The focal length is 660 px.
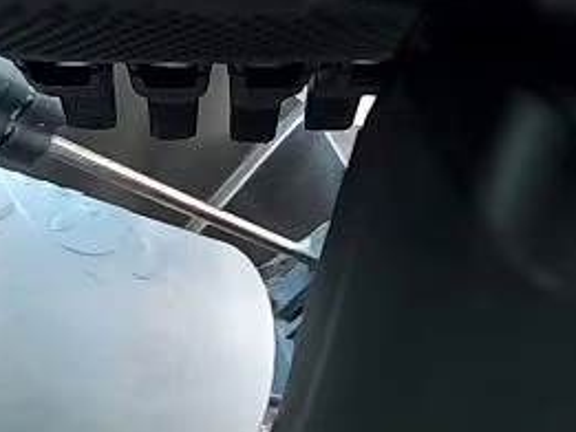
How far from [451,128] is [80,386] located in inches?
3.67

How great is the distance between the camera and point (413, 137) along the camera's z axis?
2.27 inches

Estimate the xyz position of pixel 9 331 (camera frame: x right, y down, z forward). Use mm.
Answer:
(-50, 21, 112)

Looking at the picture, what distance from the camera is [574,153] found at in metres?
0.049

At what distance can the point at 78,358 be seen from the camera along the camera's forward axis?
120 mm

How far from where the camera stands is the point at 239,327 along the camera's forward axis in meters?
0.154

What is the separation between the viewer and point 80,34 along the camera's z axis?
71 millimetres

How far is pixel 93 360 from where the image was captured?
0.122m

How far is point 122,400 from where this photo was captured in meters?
0.126

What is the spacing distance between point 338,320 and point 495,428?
17 millimetres

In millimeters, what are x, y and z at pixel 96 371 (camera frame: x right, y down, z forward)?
(-37, 30, 123)

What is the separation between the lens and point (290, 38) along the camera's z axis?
72 millimetres

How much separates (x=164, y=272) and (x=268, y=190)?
267 millimetres

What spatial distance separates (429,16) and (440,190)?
1.5 cm

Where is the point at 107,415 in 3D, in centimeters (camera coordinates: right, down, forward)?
(-3.6, 3.9, 12.5)

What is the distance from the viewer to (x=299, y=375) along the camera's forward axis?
74 mm

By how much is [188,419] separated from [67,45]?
9.0 cm
